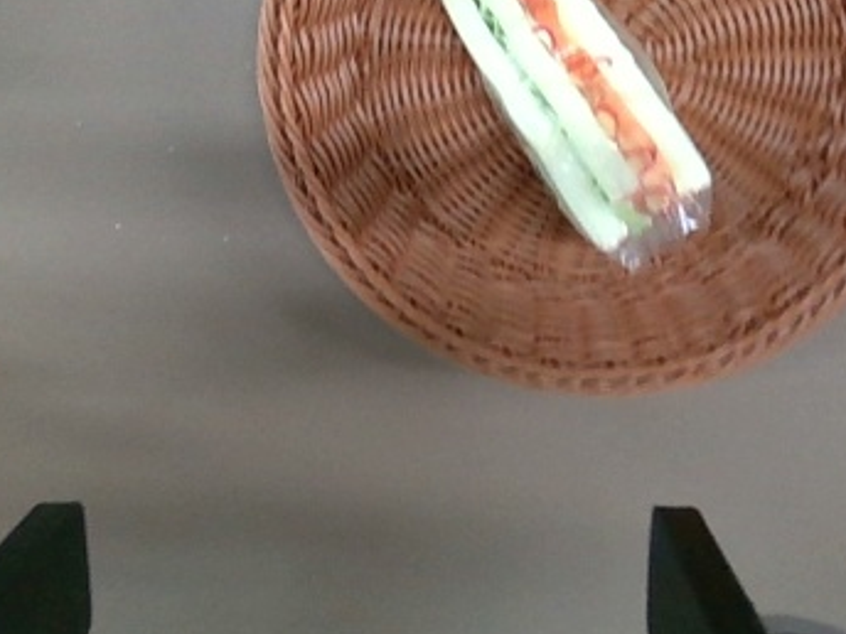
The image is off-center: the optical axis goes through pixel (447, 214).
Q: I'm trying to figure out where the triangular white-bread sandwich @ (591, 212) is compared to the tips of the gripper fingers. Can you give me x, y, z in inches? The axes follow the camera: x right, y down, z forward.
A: (2.5, -2.1, 6.8)
